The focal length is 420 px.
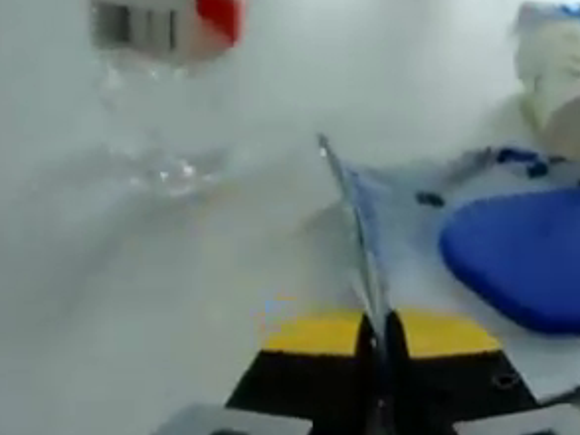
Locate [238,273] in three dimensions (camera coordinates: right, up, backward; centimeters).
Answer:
(-1.8, -2.0, -14.6)

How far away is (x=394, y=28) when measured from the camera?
0.998 feet

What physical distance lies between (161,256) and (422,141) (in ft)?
0.464

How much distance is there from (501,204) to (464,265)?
44 mm

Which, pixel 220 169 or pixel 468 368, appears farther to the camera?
pixel 220 169

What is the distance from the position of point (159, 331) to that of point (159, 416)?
0.028 m

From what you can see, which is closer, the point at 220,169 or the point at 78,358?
the point at 78,358

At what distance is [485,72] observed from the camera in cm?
27.7

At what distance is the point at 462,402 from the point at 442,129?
0.179 metres

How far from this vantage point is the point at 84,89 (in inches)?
7.85

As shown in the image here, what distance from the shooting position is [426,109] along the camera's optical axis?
229mm

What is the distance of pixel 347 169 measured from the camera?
0.583ft

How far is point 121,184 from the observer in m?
0.164

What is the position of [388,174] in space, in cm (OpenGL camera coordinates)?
(4.3, 1.8, -17.9)

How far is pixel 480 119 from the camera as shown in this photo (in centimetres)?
23.1

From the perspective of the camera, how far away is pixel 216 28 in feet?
0.364

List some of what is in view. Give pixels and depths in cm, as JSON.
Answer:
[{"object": "blue-and-white pouch", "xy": [539, 263], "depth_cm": 14.6}]

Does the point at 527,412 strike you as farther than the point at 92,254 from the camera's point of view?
No
